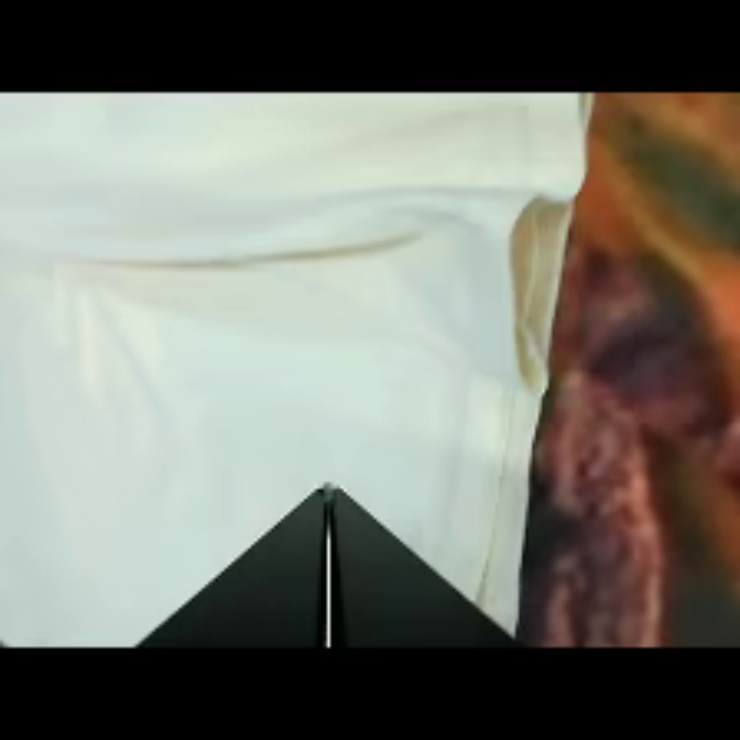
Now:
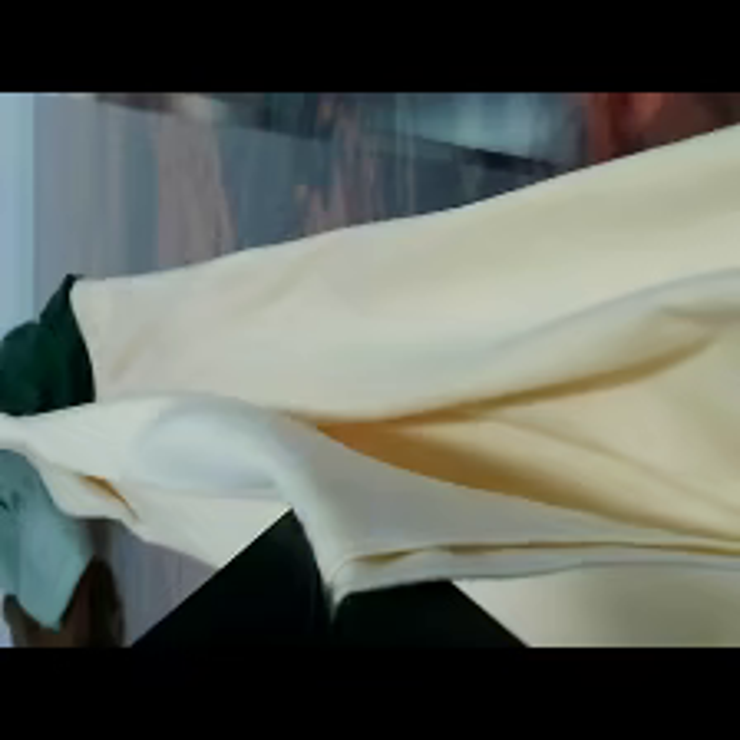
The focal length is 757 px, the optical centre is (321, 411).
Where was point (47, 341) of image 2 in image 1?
out of view
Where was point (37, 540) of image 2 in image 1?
out of view
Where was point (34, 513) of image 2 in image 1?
out of view
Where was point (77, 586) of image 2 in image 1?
out of view
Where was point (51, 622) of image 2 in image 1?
out of view
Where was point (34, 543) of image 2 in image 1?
out of view
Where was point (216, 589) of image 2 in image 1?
on the gripper
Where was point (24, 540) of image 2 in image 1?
out of view
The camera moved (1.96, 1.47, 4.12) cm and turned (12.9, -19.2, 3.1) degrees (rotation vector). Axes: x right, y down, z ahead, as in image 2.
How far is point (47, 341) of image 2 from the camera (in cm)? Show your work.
In image 1: out of view, so can't triangulate
Depth by eye ≈ 74.4 cm
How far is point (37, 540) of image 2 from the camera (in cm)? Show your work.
In image 1: out of view, so can't triangulate
Depth by eye ≈ 77.9 cm
